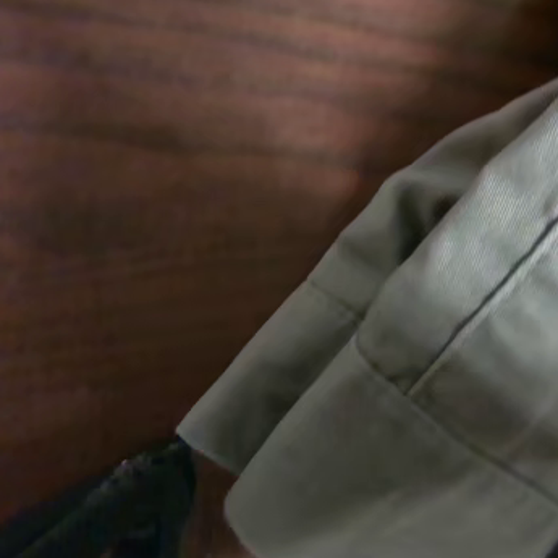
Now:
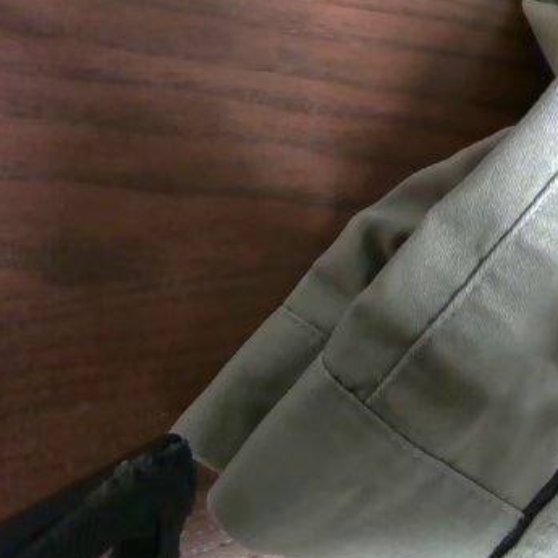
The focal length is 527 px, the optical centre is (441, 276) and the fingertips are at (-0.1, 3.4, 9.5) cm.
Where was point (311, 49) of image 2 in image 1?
out of view
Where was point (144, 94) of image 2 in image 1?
[147, 37]
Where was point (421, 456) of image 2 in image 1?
[470, 456]
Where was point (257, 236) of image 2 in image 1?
[276, 201]
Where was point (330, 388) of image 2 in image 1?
[367, 377]
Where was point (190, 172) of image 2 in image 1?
[199, 127]
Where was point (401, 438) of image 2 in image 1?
[448, 435]
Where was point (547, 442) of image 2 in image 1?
out of view
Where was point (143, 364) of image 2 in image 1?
[148, 344]
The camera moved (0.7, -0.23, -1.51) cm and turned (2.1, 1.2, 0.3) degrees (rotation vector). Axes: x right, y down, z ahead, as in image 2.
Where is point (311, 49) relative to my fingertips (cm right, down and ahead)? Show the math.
Match in image 1: out of view, so can't triangulate
Estimated depth ≈ 14.9 cm
Right of the camera = (x - centre x) × depth / focal length = (311 - 441) × 14.9 / 527 = -3.7 cm
Down from the camera = (y - centre y) × depth / focal length = (49 - 276) × 14.9 / 527 = -6.4 cm
Offset = (right, down, depth) - fingertips = (-3.7, -6.4, 14.9) - (-0.1, 3.4, 9.5) = (-3.6, -9.8, 5.4) cm
Between the fingers? no
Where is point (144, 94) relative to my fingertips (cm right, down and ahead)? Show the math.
Match in image 1: (147, 37)
Lens distortion: small
Corrected for the turn = (147, 37) rotated by (-2.1, -1.2, -0.3) degrees = (136, 59)
Shift in y = 59 - 94 = -35 px
Pixels from centre = 59 - 276 = -217 px
Depth = (focal length × move down - pixels from centre × move ahead) / shift = (527 × (-0.23) - (-217) × (-1.51)) / (-35) = (-121.21 - 327.67) / (-35) = -448.88 / (-35) = 12.8 cm
Right of the camera = (x - centre x) × depth / focal length = (144 - 441) × 12.8 / 527 = -7.2 cm
Down from the camera = (y - centre y) × depth / focal length = (94 - 276) × 12.8 / 527 = -4.4 cm
Offset = (right, down, depth) - fingertips = (-7.2, -4.4, 12.8) - (-0.1, 3.4, 9.5) = (-7.1, -7.8, 3.3) cm
Between the fingers? no
